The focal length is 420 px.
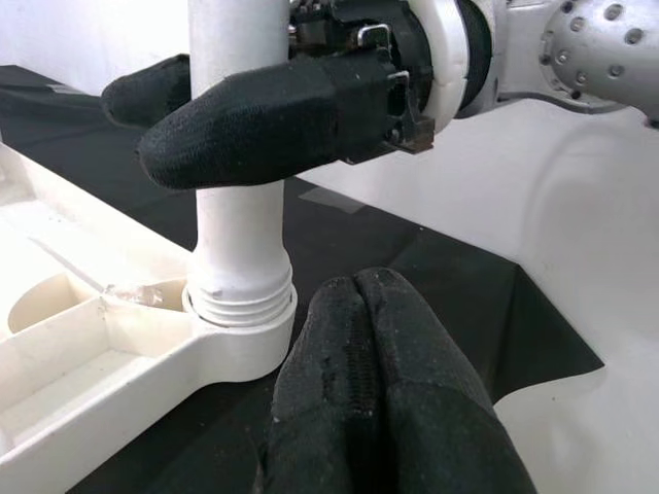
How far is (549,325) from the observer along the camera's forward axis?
0.380 m

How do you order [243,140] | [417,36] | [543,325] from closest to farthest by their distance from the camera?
[243,140]
[417,36]
[543,325]

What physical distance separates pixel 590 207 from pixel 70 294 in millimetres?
375

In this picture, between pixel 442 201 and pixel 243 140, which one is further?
pixel 442 201

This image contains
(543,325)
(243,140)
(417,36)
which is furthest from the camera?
(543,325)

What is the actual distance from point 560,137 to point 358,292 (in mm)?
312

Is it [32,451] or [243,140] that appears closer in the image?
[243,140]

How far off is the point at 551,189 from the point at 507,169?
1.55 inches

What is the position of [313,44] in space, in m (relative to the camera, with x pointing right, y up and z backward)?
(-0.007, 0.070, -0.144)

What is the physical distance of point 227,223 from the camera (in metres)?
0.189

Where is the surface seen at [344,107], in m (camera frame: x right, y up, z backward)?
(0.003, 0.039, -0.117)

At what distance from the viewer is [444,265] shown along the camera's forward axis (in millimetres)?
377

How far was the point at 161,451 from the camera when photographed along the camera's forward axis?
0.193 m

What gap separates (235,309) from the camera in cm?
20.8

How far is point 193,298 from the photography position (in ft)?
0.704

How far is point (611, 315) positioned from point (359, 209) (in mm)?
250

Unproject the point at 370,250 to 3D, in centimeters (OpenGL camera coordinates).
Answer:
(3.3, -0.3, -38.3)

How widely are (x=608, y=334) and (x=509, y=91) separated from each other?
286 mm

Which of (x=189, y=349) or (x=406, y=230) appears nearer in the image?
(x=189, y=349)

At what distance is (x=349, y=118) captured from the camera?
0.393 ft

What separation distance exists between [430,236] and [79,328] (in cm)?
31.2

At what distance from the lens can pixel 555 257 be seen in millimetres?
369

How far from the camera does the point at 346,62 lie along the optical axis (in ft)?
0.395
